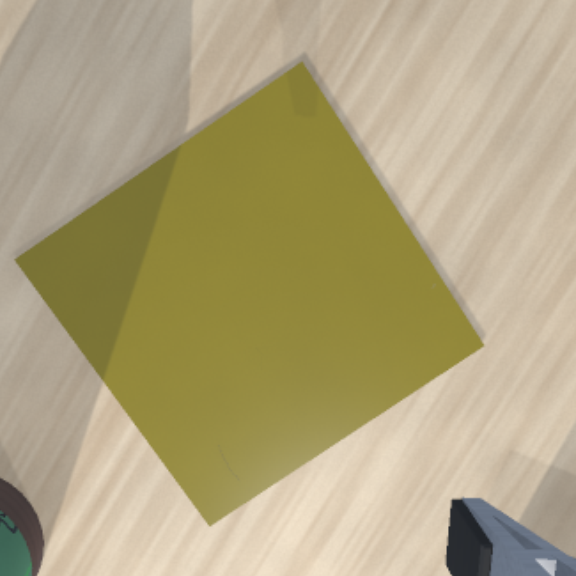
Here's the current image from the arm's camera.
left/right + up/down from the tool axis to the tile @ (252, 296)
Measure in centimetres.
right: 1.3 cm, up: 1.9 cm

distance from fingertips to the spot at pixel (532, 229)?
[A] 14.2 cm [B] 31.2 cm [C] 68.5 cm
A

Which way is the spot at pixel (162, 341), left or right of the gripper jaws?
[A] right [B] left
B

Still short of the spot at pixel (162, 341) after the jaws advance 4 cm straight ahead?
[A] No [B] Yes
B

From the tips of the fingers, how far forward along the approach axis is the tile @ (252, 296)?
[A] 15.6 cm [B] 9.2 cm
B

